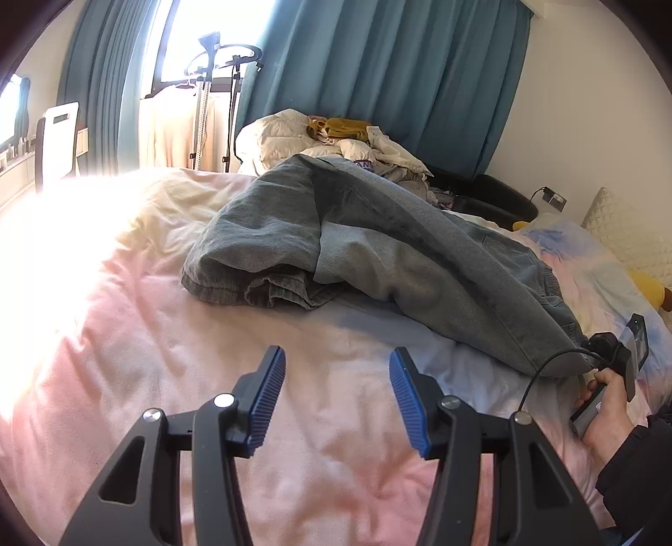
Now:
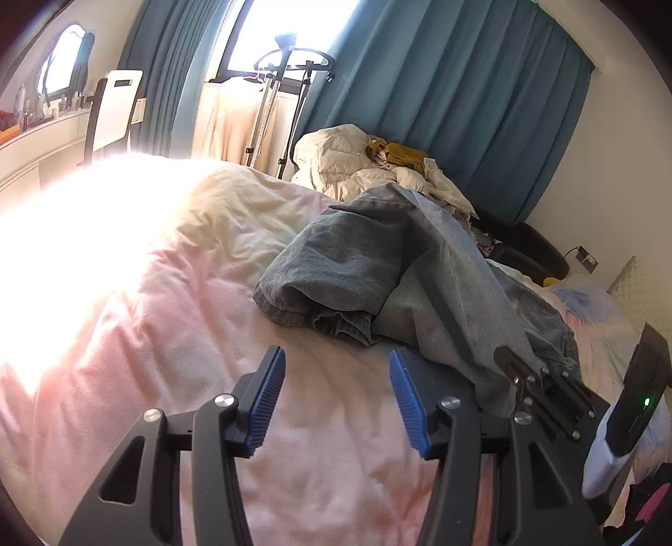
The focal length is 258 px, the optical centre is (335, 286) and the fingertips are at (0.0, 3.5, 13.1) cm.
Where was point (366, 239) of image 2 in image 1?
[283, 207]
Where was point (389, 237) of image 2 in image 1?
[307, 202]
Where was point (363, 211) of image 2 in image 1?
[277, 180]
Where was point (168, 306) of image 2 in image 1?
[105, 309]
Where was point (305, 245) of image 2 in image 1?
[220, 219]
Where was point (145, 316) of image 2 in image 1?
[85, 322]
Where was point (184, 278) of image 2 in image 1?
[120, 281]
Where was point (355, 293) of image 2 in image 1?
[273, 248]
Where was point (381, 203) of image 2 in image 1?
[292, 170]
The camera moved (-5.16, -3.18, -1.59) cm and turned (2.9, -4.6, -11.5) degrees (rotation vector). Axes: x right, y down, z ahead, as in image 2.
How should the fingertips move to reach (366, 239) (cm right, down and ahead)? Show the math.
Match in image 1: (283, 207)
Lens distortion: small
Corrected for the turn = (283, 207) rotated by (-2.9, 4.6, 11.5) degrees = (320, 215)
Shift in x = 320 - 366 = -46 px
Pixels from centre = 320 - 335 = -15 px
Depth = (focal length * move right - pixels from centre * move ahead) / shift = (258 * (-5.16) - (-15) * (-1.59)) / (-46) = (-1331.28 - 23.85) / (-46) = -1355.13 / (-46) = 29.5 cm
Right of the camera ≈ 3.5 cm
Down from the camera ≈ -5.5 cm
Offset = (right, down, depth) - fingertips = (3.5, -5.5, 29.5) - (0.0, 3.5, 13.1) = (3.5, -9.0, 16.4) cm
Between the fingers? no
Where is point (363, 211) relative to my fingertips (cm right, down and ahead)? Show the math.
Match in image 1: (277, 180)
Lens distortion: too large to triangulate
Depth by eye ≈ 31.0 cm
Right of the camera ≈ 3.5 cm
Down from the camera ≈ -9.3 cm
Offset = (right, down, depth) - fingertips = (3.5, -9.3, 31.0) - (0.0, 3.5, 13.1) = (3.5, -12.8, 17.9) cm
Between the fingers? no
